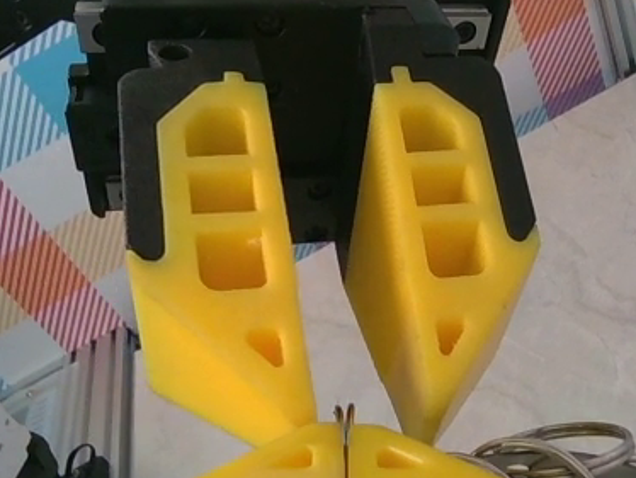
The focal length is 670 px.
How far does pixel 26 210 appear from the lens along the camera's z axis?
76.1cm

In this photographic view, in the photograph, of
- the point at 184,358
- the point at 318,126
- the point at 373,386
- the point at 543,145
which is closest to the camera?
the point at 184,358

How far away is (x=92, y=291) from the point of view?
2.740 ft

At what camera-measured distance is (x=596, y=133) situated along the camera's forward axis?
73.4cm

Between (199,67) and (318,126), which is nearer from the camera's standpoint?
(199,67)

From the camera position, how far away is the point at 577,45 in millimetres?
825

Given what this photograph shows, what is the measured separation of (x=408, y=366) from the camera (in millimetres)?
113

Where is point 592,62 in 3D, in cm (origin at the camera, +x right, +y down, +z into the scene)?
(35.5, -22.9, 84.2)

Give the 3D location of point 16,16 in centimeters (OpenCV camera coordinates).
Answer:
(-9.9, -7.3, 21.8)

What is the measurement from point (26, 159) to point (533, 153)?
566 mm

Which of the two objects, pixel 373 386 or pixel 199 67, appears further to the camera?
pixel 373 386

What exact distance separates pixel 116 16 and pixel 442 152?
69mm

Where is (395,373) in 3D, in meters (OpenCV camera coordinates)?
(0.014, 0.024, 0.122)

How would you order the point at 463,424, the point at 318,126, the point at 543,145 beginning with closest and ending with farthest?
the point at 318,126
the point at 463,424
the point at 543,145

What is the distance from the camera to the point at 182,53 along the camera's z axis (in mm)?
131

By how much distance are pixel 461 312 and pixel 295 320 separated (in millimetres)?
28

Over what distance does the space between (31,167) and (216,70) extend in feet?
2.23

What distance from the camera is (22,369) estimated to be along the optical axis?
2.844 feet

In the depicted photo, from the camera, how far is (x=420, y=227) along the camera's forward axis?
11.6cm

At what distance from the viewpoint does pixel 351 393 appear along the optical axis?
0.61 metres

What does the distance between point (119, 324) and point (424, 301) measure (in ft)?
2.66

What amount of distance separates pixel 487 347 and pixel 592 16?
817 mm

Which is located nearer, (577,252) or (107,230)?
(577,252)
